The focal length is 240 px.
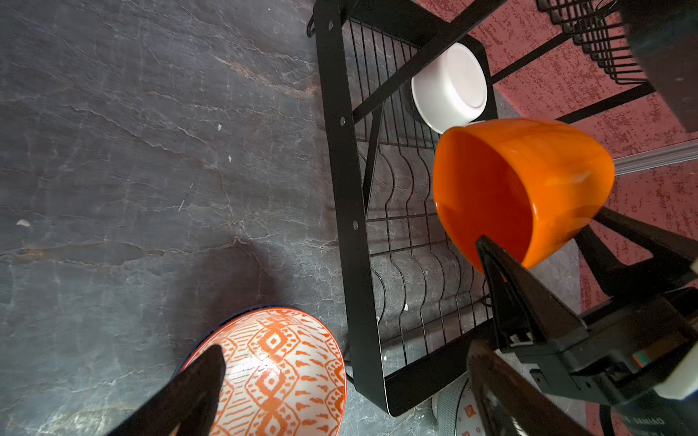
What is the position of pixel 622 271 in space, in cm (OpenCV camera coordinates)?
(19.5, 3.6, 17.3)

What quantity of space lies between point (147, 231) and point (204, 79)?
0.140 metres

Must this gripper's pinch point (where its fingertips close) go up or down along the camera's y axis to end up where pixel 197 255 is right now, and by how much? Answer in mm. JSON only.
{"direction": "up", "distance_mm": 20}

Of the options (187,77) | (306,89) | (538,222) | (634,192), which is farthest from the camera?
(634,192)

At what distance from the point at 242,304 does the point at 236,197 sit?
0.092 meters

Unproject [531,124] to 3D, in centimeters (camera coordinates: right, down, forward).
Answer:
(13.0, -6.0, 17.1)

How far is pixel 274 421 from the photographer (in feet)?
0.637

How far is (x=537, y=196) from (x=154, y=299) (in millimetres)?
274

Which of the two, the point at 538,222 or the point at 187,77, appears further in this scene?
the point at 187,77

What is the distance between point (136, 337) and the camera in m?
0.183

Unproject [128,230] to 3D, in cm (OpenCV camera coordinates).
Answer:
(-16.8, 1.0, 18.9)

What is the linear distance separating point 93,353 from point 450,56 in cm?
44.4

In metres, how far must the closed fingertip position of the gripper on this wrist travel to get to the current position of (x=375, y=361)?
0.142

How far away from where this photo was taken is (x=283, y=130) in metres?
0.266

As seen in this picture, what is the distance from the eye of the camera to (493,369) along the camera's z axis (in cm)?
7.8

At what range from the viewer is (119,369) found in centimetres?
17.6

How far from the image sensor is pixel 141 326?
18.5 cm

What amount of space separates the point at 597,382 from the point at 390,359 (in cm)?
20.5

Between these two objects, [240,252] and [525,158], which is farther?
[240,252]

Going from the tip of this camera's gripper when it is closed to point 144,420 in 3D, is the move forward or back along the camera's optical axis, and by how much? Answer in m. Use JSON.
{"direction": "back", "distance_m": 0.032}

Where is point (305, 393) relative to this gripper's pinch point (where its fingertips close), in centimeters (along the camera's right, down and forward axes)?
(-3.2, 8.6, 10.9)

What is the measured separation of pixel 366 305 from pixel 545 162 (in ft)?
0.544

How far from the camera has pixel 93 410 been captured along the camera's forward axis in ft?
0.546

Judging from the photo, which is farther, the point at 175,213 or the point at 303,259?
the point at 303,259

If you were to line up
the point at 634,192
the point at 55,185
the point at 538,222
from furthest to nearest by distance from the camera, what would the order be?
the point at 634,192 > the point at 55,185 > the point at 538,222

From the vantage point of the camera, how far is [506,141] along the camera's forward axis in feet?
0.516

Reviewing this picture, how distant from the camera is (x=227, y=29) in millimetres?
250
